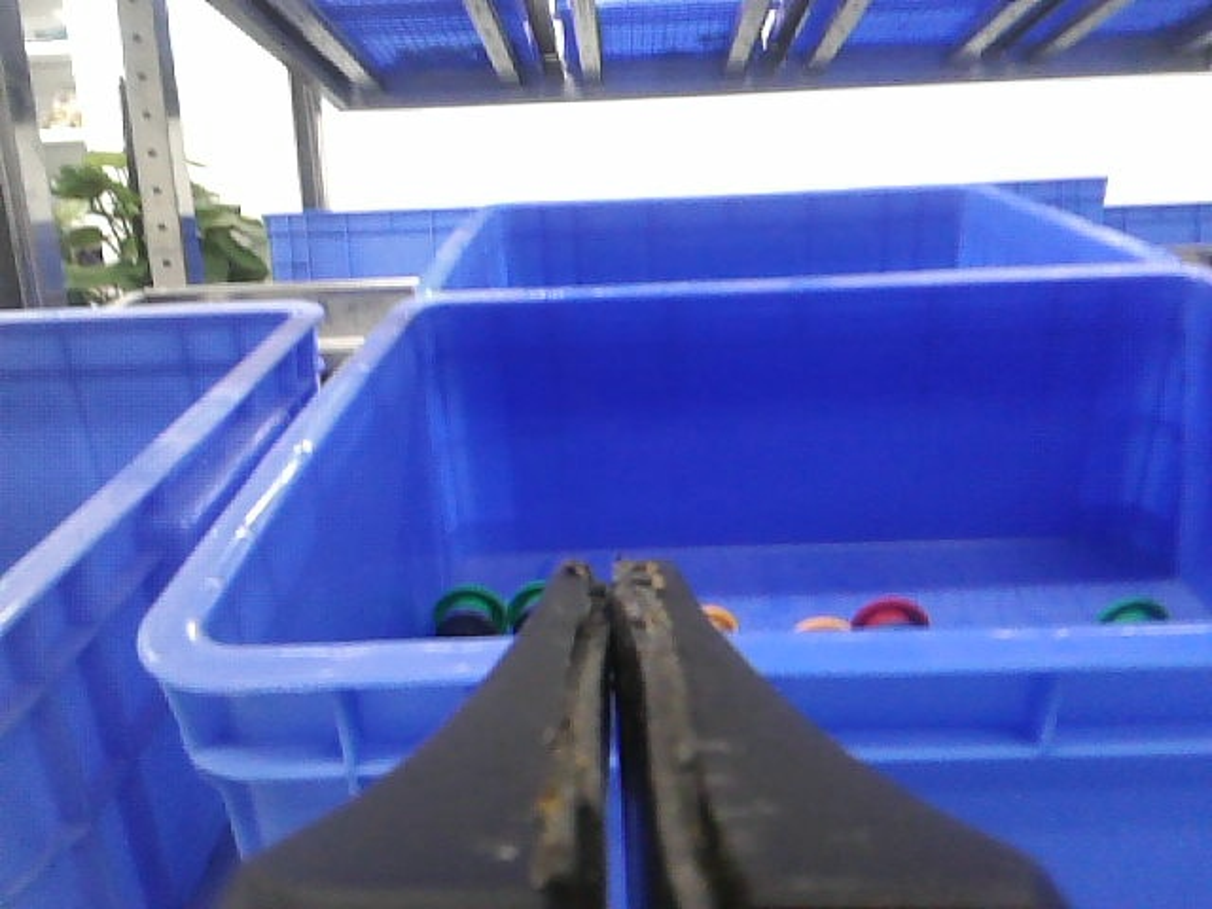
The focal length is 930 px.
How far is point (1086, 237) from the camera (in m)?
0.585
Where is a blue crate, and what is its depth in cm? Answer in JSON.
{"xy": [873, 231], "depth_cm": 80.6}
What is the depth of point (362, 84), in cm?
198.2
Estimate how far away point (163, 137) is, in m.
1.285
